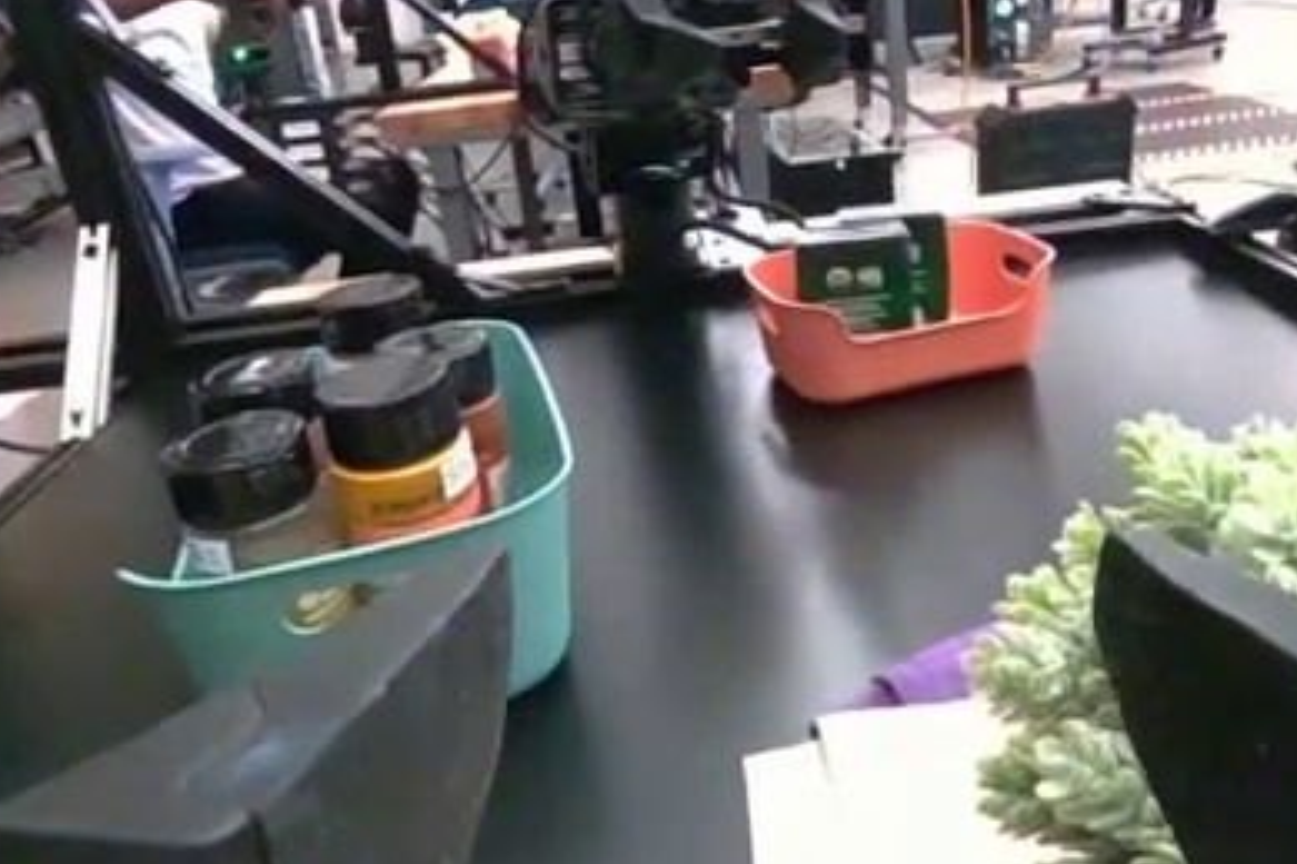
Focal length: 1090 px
Q: i need the depth for the black cap at 238,465
Use m.
A: ~0.337 meters.
Q: is the black cap at 238,465 over 0.03 meters wide
Answer yes or no.
A: Yes.
